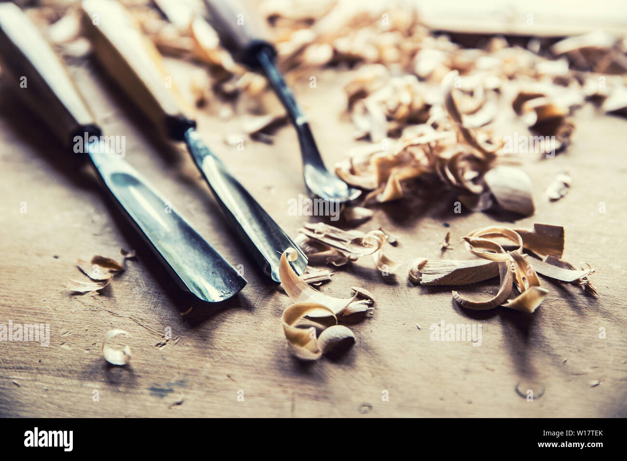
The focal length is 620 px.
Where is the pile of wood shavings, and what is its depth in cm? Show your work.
Position in the image: (505, 267)
Edge pixels: (407, 275), (588, 265)
Apparent size = √((588 − 407)² + (275 − 265)²) = 181 px
Actual size ≈ 7.6 cm
Distance = focal length × actual size ÷ apparent size = 620 × 7.6 ÷ 181 = 26.0 cm
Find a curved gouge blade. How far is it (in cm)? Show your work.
Position in the image: (167, 230)
Edge pixels: (88, 145), (227, 298)
Apparent size = √((227 − 88)² + (298 − 145)²) = 207 px
Actual size ≈ 8.9 cm
Distance = focal length × actual size ÷ apparent size = 620 × 8.9 ÷ 207 = 26.7 cm
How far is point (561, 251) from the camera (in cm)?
26.9
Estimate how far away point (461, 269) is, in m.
0.26
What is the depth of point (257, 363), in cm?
23.6
